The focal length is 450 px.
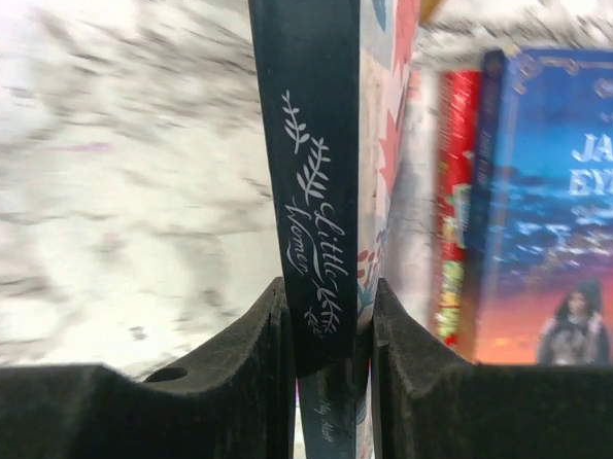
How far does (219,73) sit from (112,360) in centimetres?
17.4

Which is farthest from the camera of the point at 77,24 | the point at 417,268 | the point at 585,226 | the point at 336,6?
the point at 417,268

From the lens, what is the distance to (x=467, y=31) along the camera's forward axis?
0.24 meters

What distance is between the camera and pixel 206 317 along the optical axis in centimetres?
27.0

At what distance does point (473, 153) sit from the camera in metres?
0.24

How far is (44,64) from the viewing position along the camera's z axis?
219 mm

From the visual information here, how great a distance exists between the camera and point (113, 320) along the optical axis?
0.26 m

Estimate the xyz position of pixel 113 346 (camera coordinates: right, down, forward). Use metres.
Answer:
(-0.110, 0.067, 0.267)

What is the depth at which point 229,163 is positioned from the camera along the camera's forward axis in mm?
245

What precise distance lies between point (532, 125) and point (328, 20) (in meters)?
0.19

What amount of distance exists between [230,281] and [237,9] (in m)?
0.14

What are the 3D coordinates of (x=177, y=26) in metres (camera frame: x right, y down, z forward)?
(-0.061, -0.098, 0.221)

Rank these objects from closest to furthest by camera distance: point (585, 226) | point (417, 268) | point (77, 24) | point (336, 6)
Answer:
1. point (336, 6)
2. point (77, 24)
3. point (585, 226)
4. point (417, 268)

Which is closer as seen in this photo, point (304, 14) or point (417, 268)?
point (304, 14)

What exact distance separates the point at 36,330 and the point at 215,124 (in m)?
0.15

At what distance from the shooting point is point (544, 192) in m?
0.23

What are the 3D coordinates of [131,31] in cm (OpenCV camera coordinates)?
(-8.2, -9.4, 22.0)

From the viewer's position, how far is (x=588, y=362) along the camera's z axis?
269 mm

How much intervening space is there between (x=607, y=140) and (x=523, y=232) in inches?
2.57

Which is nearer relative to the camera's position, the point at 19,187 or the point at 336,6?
the point at 336,6

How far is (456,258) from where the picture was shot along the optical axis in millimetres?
264

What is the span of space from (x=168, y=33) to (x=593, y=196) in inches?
9.37

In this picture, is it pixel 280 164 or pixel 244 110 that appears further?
pixel 244 110
